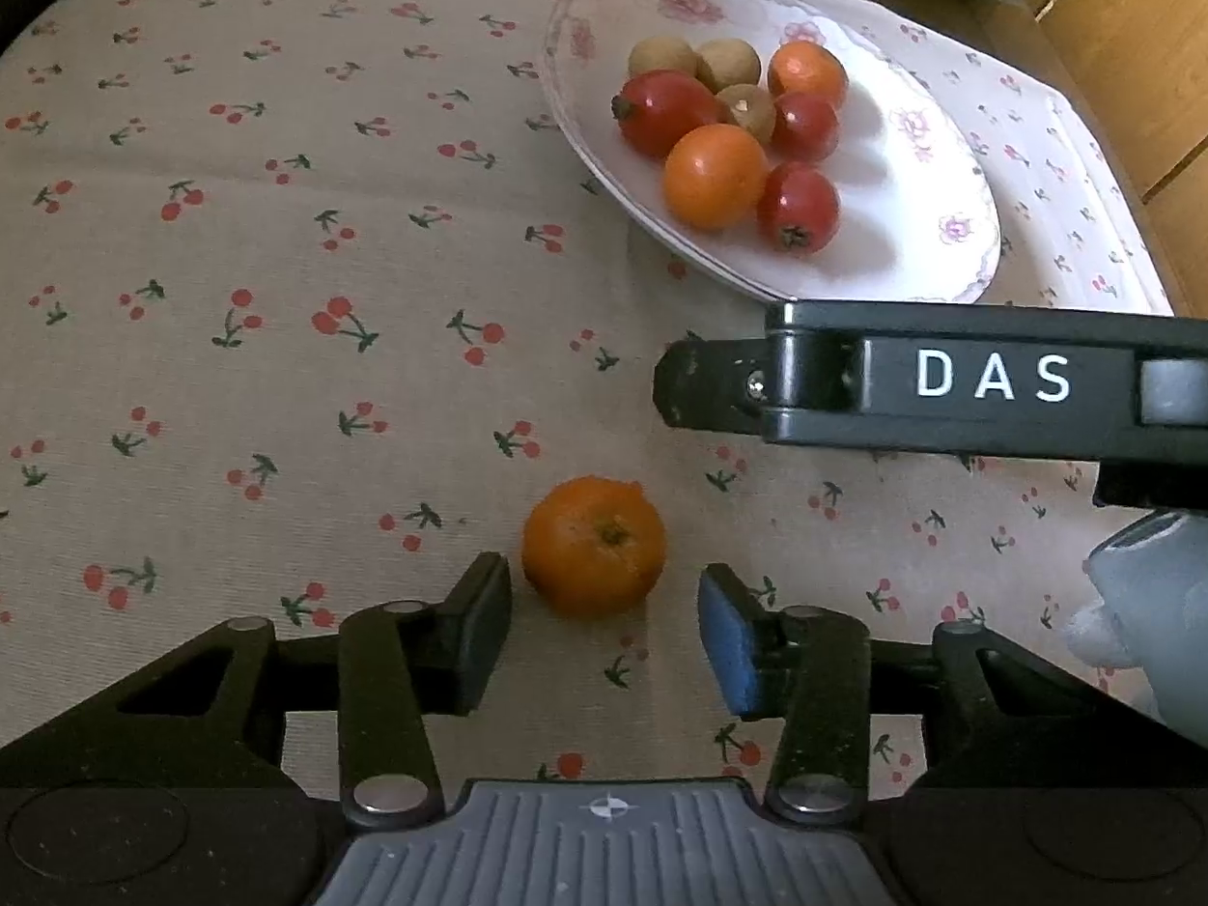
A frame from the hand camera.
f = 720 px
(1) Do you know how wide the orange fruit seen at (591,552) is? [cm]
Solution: Roughly 3.3 cm.
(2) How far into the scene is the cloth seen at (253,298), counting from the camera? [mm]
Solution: Looks like 181 mm.
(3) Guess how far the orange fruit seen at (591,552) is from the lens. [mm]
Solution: 158 mm, roughly.
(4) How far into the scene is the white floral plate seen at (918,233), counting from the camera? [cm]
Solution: 26.1 cm.
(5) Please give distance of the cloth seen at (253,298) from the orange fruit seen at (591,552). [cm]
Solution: Roughly 11.5 cm in a straight line.
